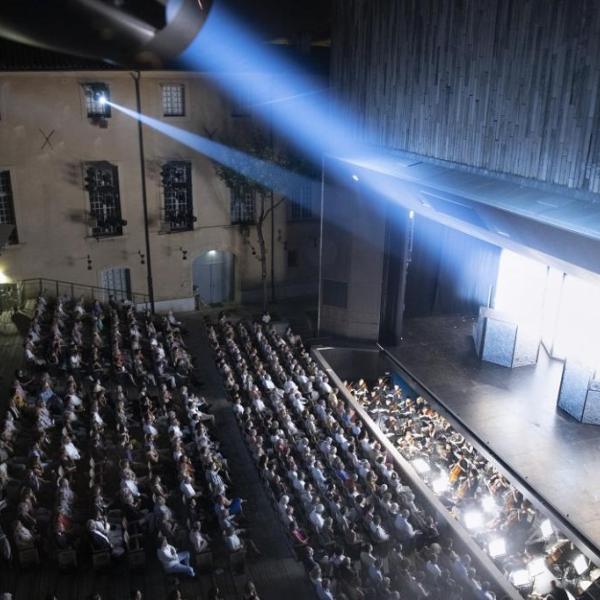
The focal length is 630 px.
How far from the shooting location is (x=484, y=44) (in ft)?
48.6

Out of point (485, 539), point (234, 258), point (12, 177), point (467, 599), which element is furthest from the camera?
point (234, 258)

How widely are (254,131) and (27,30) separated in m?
23.6

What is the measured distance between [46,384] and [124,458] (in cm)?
385

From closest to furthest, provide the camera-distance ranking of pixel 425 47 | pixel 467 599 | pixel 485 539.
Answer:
1. pixel 467 599
2. pixel 485 539
3. pixel 425 47

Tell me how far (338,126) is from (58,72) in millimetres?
9767

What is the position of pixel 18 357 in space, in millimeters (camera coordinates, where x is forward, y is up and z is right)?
(19734, -1797, -8796)

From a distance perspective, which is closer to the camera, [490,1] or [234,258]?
[490,1]

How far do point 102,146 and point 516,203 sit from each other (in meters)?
16.1

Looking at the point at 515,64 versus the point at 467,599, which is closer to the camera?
the point at 467,599

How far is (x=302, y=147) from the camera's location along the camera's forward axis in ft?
83.6

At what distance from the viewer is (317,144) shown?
955 inches

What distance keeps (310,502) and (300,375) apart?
6152mm

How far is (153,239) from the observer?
2494cm

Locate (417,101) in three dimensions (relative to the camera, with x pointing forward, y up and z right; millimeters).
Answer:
(17781, 5589, 3308)

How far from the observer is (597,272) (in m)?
11.1

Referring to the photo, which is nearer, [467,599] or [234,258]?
[467,599]

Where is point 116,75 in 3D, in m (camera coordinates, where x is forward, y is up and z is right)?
(22.70, 8.07, -6.60)

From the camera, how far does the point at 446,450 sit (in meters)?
16.6

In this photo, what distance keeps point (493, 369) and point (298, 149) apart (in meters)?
11.7

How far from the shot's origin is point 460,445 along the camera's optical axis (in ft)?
57.0

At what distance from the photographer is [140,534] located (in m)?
12.1

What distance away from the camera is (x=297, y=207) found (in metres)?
27.6
